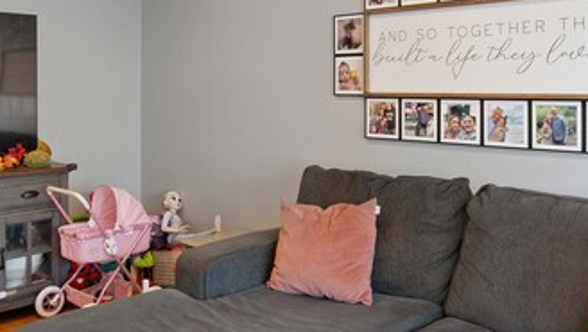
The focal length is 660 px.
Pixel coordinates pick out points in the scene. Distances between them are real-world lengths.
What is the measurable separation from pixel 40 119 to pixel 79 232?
1023 millimetres

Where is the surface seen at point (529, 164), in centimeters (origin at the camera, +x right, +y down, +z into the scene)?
(101, -1, 282)

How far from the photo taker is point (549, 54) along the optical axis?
2.70 m

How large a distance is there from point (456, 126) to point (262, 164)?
1.33 m

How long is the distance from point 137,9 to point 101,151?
106cm

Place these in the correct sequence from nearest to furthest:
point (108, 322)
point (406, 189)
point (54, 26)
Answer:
point (108, 322), point (406, 189), point (54, 26)

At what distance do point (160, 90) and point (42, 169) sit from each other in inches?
43.3

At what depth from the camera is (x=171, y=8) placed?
448cm

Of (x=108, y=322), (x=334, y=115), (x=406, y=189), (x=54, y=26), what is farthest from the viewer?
(x=54, y=26)

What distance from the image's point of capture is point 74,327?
2333 mm

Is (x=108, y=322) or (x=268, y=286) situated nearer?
(x=108, y=322)

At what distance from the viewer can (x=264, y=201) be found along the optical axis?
3.97 meters

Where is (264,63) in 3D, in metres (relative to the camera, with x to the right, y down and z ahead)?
(-0.18, -0.61, 3.89)

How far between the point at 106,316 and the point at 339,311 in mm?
877

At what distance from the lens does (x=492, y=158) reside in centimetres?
294

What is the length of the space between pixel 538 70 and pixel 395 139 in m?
0.79

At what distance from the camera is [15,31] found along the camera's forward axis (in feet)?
13.4

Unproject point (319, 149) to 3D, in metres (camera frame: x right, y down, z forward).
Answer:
(0.14, -0.09, 3.63)

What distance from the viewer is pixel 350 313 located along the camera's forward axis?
8.37 ft

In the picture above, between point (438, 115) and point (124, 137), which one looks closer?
point (438, 115)

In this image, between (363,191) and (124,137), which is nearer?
(363,191)

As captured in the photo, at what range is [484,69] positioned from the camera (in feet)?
9.54

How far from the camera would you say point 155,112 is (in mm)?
4701
